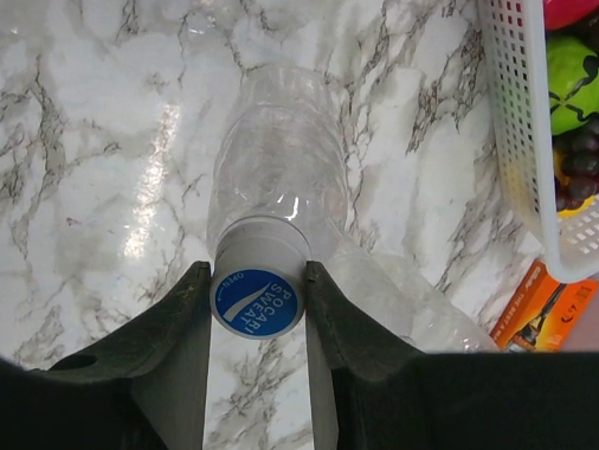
Q: What's the range from the camera to the point at 568,51?
A: 37.0 centimetres
Q: What's the range from the camera to the point at 387,109?
A: 41.7 centimetres
Q: What's the range from the camera to the point at 527,185?
A: 42.3 centimetres
Q: What's the range from the camera to the point at 4,271?
A: 36.2 centimetres
Q: What's the range from the camera to the point at 529,296?
A: 56.5 centimetres
